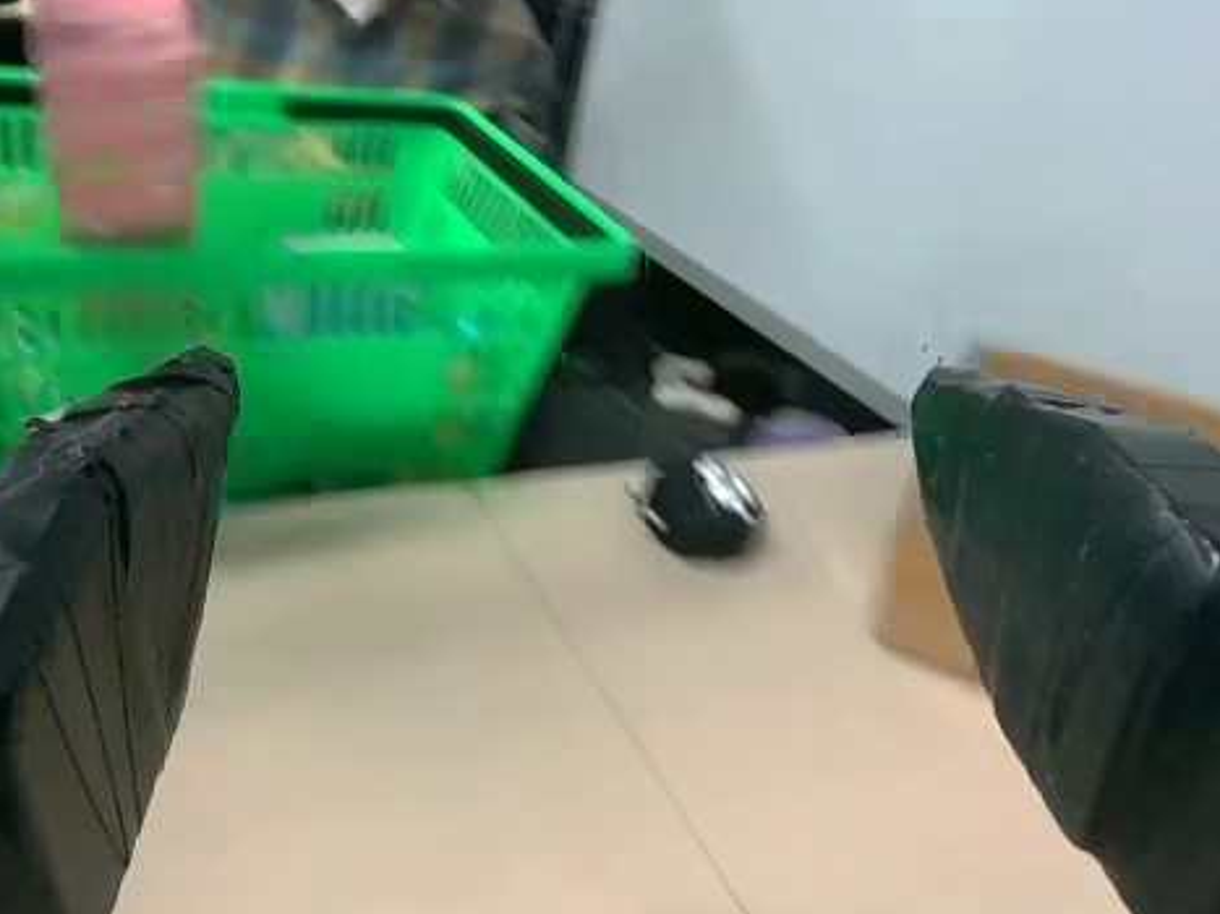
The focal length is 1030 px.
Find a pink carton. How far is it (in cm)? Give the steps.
Location: (108, 160)
Opposite edges: (45, 113), (194, 107)
Apparent size = √((194 - 45)² + (113 - 107)²) = 149 px
Actual size ≈ 6.4 cm
Depth = focal length × actual size / apparent size = 1030 × 6.4 / 149 = 44.2 cm
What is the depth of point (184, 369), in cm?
9.6
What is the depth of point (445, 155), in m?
0.794
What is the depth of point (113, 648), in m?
0.071
